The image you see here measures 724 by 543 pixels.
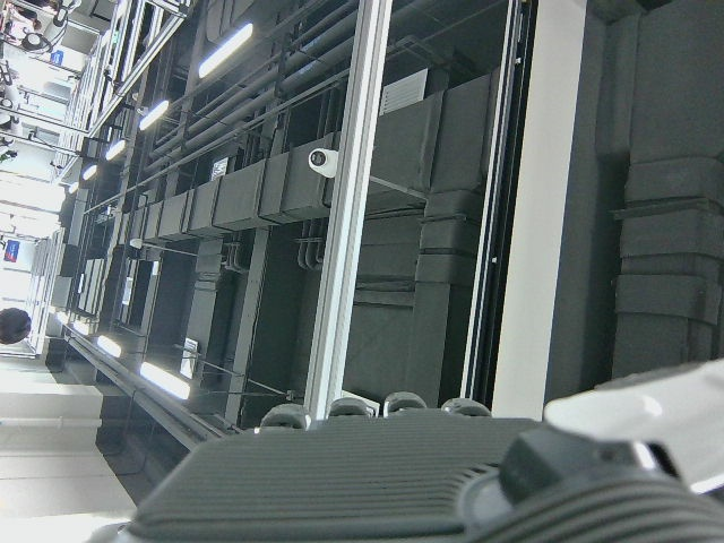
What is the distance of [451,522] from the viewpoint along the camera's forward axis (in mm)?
82

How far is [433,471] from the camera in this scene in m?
0.098

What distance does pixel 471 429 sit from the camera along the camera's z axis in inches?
4.66

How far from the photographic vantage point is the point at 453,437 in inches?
4.41

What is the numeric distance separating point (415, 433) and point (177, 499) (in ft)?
0.166

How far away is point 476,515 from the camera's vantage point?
84 millimetres

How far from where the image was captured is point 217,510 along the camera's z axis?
0.089 meters

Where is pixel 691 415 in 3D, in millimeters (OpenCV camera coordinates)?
(56, 24, 88)

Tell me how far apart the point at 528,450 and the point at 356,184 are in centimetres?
106.9

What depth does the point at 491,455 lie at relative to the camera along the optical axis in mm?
104

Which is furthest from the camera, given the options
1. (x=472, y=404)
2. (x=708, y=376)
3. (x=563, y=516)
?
(x=472, y=404)

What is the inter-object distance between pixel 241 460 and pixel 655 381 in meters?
0.081

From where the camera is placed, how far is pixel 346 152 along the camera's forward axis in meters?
1.124

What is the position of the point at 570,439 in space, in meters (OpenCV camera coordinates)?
(0.035, 0.028, 0.086)

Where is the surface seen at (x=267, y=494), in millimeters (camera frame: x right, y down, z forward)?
(-17, 40, 93)

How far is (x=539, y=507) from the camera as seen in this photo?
7.4cm

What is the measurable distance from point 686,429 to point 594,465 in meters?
0.021

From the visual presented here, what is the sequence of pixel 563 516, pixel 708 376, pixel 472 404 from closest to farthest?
1. pixel 563 516
2. pixel 708 376
3. pixel 472 404

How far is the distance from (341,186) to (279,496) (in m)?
1.072

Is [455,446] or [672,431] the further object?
[455,446]

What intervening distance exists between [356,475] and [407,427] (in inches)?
1.03

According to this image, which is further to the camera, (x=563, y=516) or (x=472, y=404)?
(x=472, y=404)

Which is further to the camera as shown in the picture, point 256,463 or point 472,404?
point 472,404
